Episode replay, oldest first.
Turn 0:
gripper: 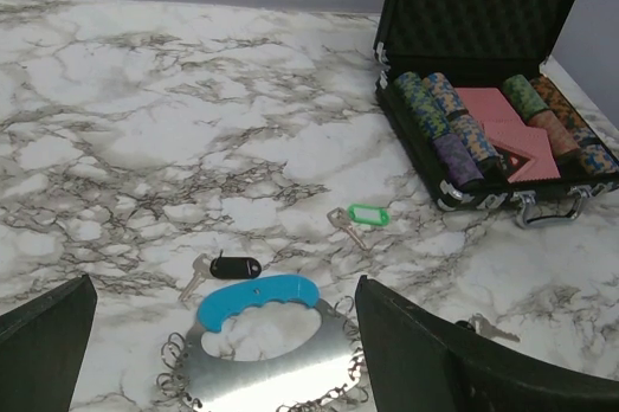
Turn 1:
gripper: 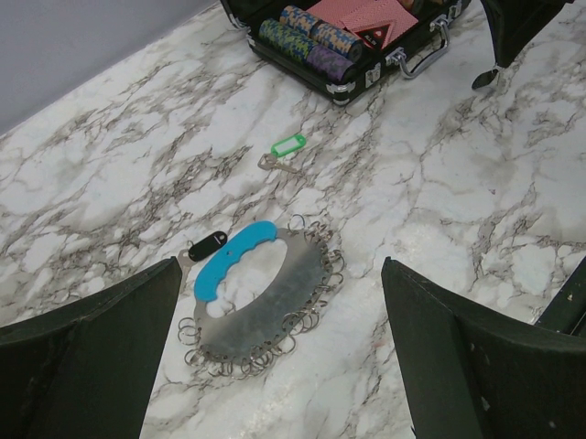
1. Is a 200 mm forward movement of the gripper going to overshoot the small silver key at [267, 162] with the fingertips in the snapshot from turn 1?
No
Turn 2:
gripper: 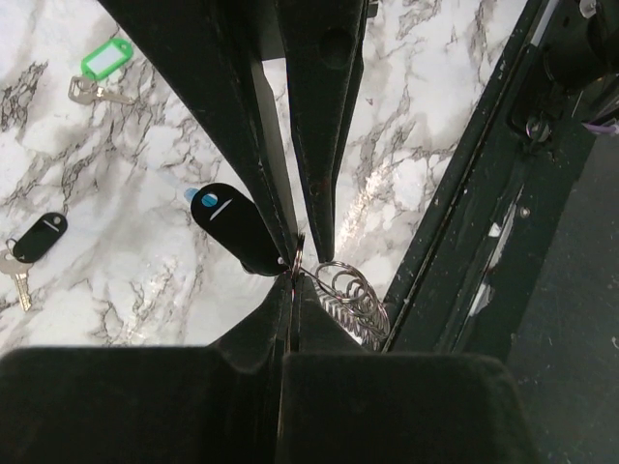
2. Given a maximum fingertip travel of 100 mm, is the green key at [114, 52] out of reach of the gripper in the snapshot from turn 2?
Yes
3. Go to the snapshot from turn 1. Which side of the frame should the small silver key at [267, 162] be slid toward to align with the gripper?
right
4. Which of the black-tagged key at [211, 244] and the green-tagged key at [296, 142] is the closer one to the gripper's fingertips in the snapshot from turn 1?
black-tagged key
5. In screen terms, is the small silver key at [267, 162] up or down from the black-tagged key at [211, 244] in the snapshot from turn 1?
up
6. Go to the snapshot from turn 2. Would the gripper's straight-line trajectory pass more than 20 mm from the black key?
Yes
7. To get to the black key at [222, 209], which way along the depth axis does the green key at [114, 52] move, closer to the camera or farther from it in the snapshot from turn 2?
closer
